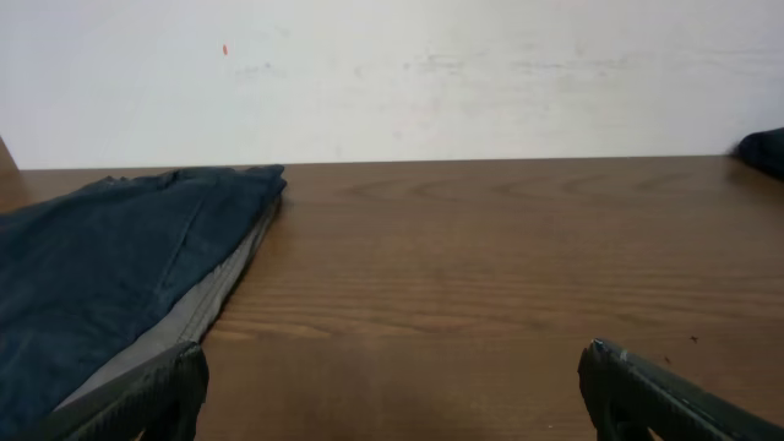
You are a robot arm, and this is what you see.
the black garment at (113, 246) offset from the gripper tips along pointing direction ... 9 inches
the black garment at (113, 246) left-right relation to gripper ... left
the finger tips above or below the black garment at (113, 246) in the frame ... below
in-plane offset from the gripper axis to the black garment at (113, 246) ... 10 inches left, then 4 inches down
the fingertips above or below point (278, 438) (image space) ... above
